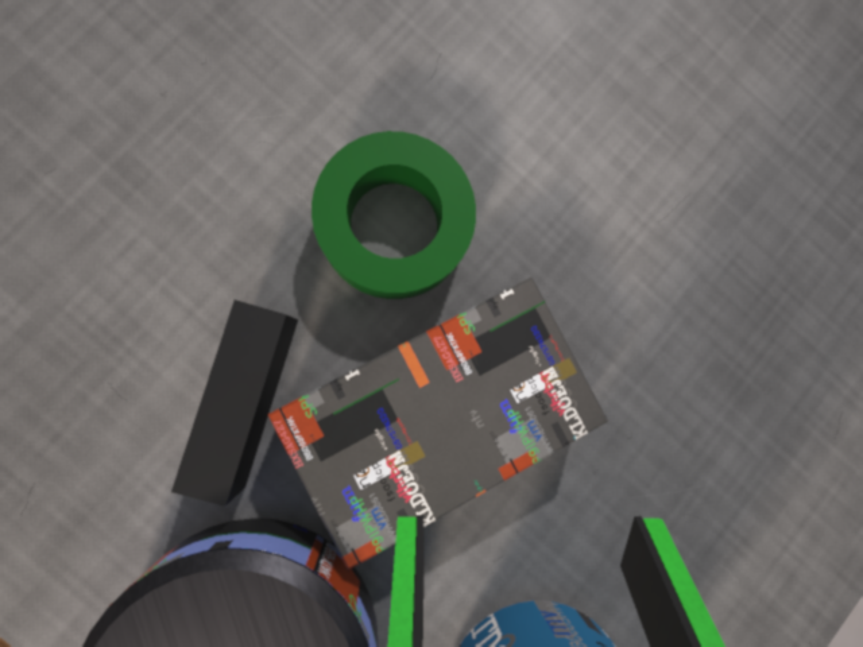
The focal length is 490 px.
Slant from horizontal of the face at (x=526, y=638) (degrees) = 90
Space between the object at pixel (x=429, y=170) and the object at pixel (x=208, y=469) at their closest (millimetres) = 22
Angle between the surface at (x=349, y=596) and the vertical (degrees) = 1
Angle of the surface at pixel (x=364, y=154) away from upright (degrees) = 90
